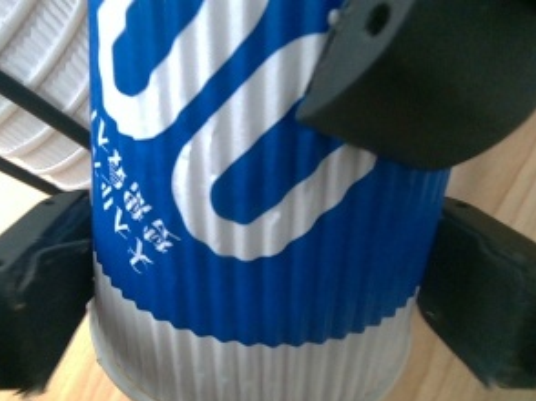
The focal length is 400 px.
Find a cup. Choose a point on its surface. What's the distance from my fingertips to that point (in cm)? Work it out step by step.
Where the fingertips would meet: at (261, 226), depth ≈ 11.2 cm
Cup: at (250, 226), depth ≈ 6.1 cm
Forward = object depth − fingertip depth = 6.1 − 11.2 = -5.1 cm
Right of the fingertips ≈ -0.6 cm
Down from the fingertips ≈ -0.1 cm
Straight-line distance = √(forward² + right² + down²) = √((-5.1)² + (-0.6)² + (-0.1)²) = 5.1 cm
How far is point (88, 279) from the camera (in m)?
0.090
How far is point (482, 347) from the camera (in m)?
0.077
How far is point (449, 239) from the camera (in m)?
0.084
